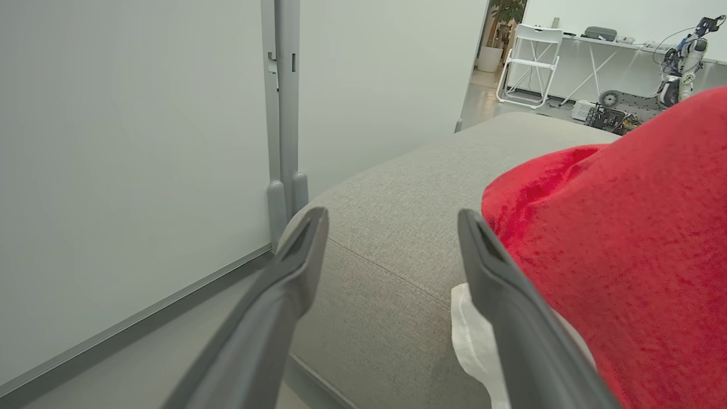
<question>Locate a white folding chair with one point.</question>
<answer>(530, 58)</answer>
<question>Depth to the surface at (255, 105), please. [centimetres] Round it. Tell me briefly.</question>
<answer>62 centimeters or so.</answer>
